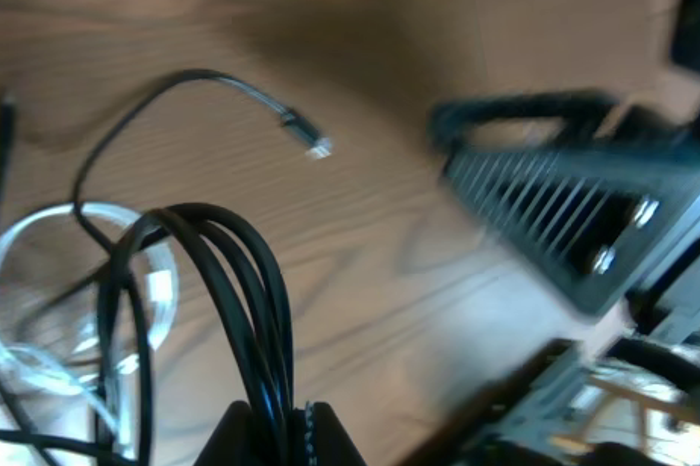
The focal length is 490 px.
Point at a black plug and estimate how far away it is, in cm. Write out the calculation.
Location: (296, 121)
Edges: (285, 111), (327, 157)
Size in pixels = √((327 - 285)² + (157 - 111)²) = 62 px
Actual size ≈ 4.5 cm
Distance from the camera = focal length · actual size / size in pixels = 490 · 4.5 / 62 = 35.6 cm
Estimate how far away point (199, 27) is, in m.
0.304
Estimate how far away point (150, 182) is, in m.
0.291
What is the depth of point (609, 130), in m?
0.204
